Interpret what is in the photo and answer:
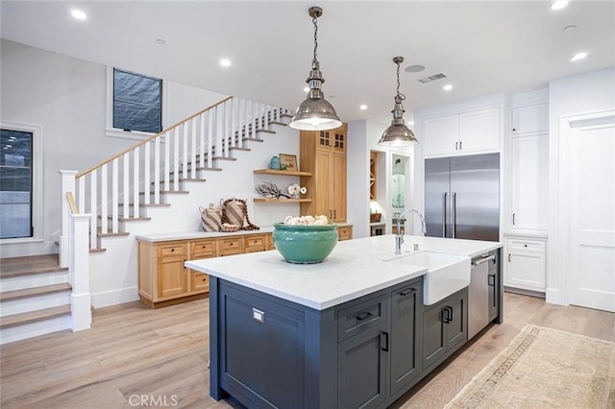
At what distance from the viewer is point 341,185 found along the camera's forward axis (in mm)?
6801

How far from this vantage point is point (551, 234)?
172 inches

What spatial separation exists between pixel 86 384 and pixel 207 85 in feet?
11.7

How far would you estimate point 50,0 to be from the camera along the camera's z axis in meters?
2.57

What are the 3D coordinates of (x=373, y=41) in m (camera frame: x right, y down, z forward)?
(0.63, -1.56, 3.25)

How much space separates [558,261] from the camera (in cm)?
433

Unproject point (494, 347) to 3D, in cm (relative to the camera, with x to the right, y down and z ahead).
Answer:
(168, 128, 304)

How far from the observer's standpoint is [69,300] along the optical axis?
143 inches

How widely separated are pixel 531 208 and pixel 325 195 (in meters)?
3.31

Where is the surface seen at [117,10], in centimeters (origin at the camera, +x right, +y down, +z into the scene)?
(-153, -156, 272)

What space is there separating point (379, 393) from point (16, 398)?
7.77 ft

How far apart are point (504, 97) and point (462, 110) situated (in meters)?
0.57

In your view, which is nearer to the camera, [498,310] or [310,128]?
[310,128]

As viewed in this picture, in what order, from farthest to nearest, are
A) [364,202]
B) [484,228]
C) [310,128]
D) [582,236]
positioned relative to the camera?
[364,202]
[484,228]
[582,236]
[310,128]

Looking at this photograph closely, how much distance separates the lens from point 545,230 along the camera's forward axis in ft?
15.3

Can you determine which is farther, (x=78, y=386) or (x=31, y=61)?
(x=31, y=61)

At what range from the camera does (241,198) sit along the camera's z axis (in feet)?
18.7

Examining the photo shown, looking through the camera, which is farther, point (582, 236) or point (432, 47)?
point (582, 236)

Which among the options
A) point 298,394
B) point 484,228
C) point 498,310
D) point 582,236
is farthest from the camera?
point 484,228

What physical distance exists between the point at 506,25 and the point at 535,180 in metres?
2.65

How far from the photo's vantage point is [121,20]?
9.46ft

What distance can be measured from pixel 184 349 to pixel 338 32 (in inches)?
124

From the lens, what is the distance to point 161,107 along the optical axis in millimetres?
5949
